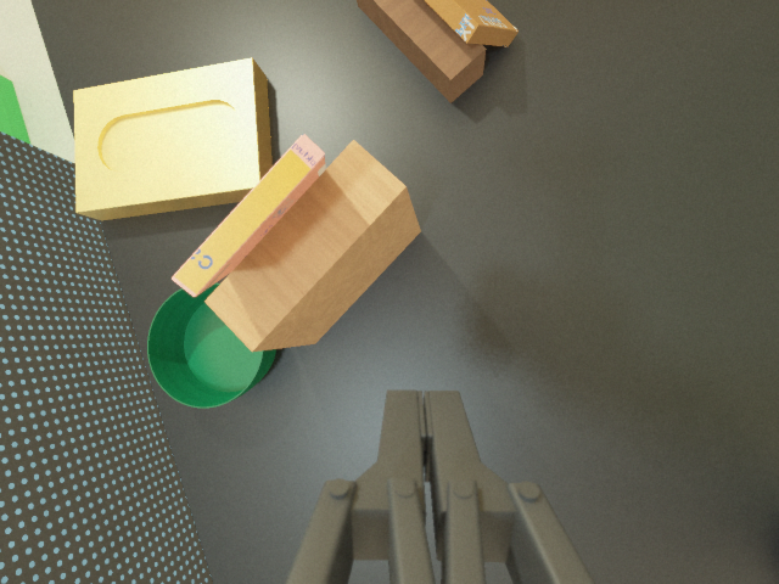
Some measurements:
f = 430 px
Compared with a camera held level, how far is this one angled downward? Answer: 81 deg
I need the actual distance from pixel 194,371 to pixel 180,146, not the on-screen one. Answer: 20.2 cm
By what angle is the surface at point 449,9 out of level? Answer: 40 deg
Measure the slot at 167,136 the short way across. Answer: 5.4 cm
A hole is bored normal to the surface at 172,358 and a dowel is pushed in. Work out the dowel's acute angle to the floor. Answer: 11 deg
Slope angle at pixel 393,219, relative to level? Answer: 90 deg
